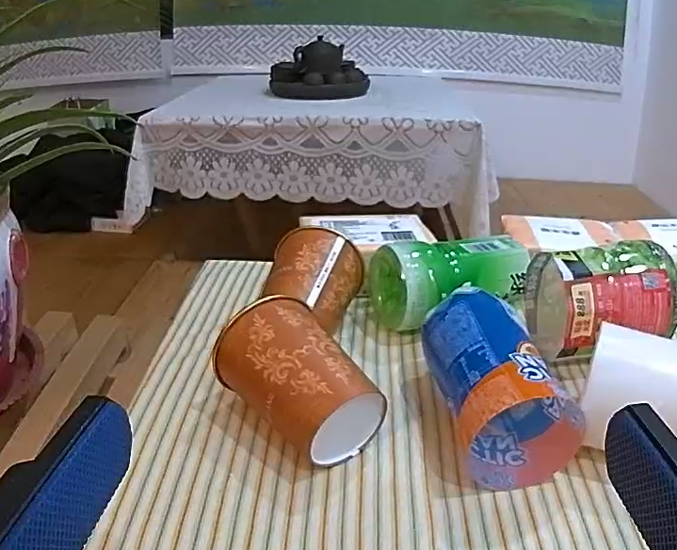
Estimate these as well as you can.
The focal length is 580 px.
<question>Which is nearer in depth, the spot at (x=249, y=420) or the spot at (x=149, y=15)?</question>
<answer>In this photo, of the spot at (x=249, y=420) and the spot at (x=149, y=15), the one closer to the camera is the spot at (x=249, y=420).</answer>
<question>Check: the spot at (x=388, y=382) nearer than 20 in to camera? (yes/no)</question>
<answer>Yes.</answer>
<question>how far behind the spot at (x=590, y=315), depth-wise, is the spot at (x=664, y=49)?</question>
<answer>Subtracting the depth of the spot at (x=590, y=315) from that of the spot at (x=664, y=49) gives 46 in.</answer>
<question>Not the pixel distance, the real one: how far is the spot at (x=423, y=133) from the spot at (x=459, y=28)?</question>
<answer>The distance from the spot at (x=423, y=133) to the spot at (x=459, y=28) is 30 in.</answer>
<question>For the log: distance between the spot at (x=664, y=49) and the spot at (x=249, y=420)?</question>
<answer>From the spot at (x=664, y=49) to the spot at (x=249, y=420) it is 71 in.</answer>
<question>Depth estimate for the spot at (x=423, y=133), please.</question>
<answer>The spot at (x=423, y=133) has a depth from the camera of 44 in.</answer>
